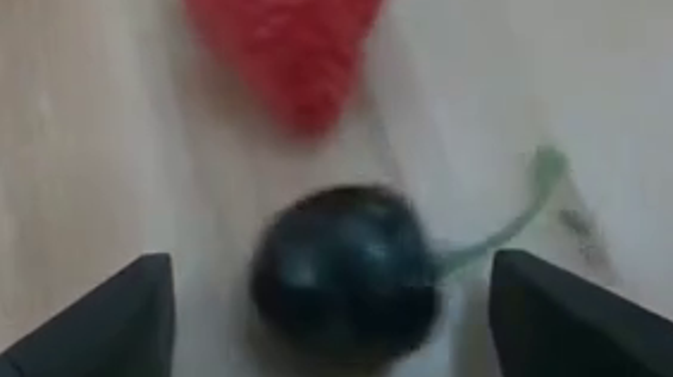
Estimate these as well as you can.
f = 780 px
A straight line from the spot at (519, 325) to the dark cherry at (342, 282) would be 23 mm long.
In camera coordinates, the dark cherry at (342, 282) has a depth of 97 mm.
Looking at the spot at (239, 48) and the spot at (406, 1), the one further back is the spot at (406, 1).
From where the picture was taken, the spot at (519, 325) is about 100 mm away.
The distance between the lens and the spot at (32, 108) is 122 mm.
